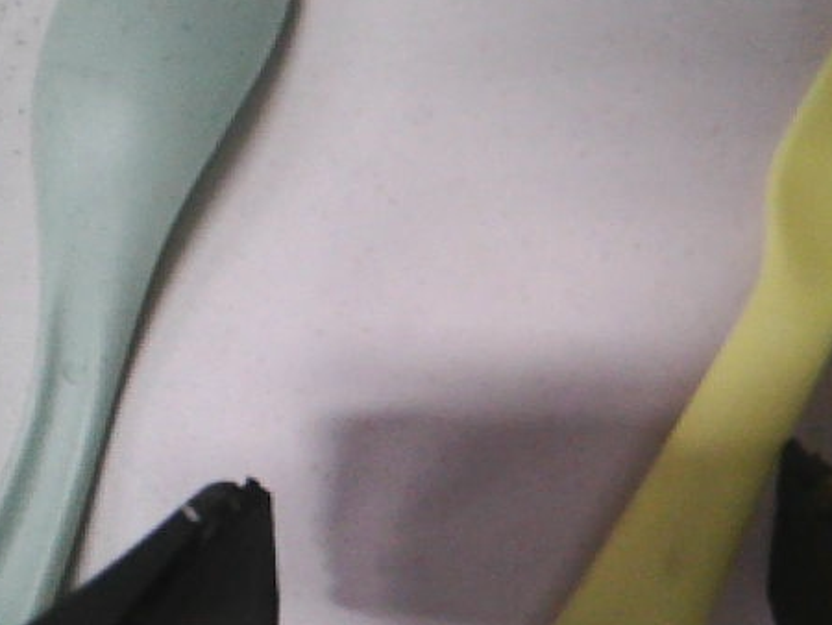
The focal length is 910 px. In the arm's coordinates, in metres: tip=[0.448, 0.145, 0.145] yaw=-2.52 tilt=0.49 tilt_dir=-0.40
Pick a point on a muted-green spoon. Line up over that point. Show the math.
Muted-green spoon: at (171, 10)
Spot straight below the gripper: (564, 509)
Error right in the image ≈ -0.054 m
Error up in the image ≈ 0.077 m
Image right, in the arm's axes = (cos(yaw), sin(yaw)) = (cos(-2.52), sin(-2.52)) = (-0.813, -0.582)
Image up, in the arm's axes = (-sin(yaw), cos(yaw)) = (0.582, -0.813)
Move = error right × image right + error up × image up = -0.054 × (-0.813, -0.582) + 0.077 × (0.582, -0.813) = (0.089, -0.031) m
New position = tip + move = (0.448, 0.145) + (0.089, -0.031) = (0.537, 0.114) m
Distance to move = √(0.089² + (-0.031)²) = 0.094 m
Lined up before moving (within 0.02 m)? 0.094 ≥ 0.02, so no
